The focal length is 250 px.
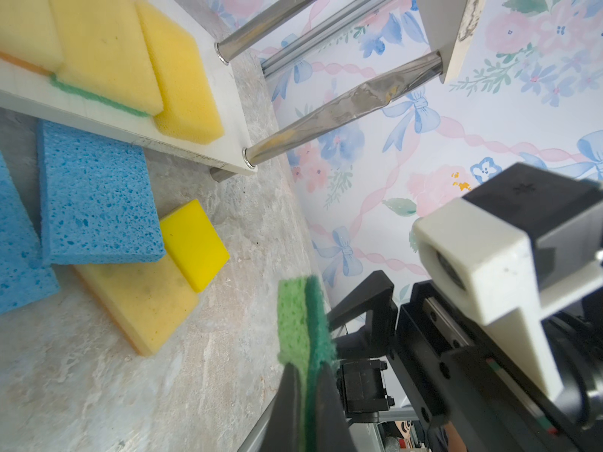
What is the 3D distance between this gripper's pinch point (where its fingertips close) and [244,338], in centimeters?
29.6

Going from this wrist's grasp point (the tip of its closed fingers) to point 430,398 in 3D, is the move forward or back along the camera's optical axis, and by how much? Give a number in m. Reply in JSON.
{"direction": "forward", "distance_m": 0.055}

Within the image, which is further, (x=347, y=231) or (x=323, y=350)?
(x=347, y=231)

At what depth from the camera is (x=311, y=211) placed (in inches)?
31.10

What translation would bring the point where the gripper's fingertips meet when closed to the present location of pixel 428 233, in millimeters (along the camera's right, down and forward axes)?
(47, -50, 0)

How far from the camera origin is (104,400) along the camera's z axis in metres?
0.201

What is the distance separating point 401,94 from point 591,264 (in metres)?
0.278

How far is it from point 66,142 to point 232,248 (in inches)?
8.84

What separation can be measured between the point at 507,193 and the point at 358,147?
2.230ft

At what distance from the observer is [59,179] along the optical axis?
0.638 feet

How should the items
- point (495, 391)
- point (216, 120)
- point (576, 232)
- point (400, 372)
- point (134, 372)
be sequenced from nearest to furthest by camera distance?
point (576, 232) < point (495, 391) < point (400, 372) < point (134, 372) < point (216, 120)

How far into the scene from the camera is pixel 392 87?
0.998 feet

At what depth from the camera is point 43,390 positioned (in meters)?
0.173

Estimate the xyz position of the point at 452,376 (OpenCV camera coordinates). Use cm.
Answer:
(7.3, 6.8, 12.0)

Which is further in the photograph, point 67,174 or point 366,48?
point 366,48

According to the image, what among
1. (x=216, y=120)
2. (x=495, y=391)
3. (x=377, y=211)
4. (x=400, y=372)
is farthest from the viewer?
(x=377, y=211)

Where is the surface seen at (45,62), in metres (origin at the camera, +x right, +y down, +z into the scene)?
(-0.156, -0.093, 0.159)

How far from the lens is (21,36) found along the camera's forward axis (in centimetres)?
14.8

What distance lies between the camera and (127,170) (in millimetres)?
244

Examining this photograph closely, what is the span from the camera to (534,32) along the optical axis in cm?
57.0

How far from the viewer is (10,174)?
191 mm

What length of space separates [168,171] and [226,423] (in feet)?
0.968

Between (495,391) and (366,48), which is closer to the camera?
(495,391)

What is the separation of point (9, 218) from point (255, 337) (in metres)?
0.295

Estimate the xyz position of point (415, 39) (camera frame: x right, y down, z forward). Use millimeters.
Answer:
(297, -453, 666)

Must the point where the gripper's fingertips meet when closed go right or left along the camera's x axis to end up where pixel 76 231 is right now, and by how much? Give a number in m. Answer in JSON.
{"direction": "left", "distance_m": 0.163}

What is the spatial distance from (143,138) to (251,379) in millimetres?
308
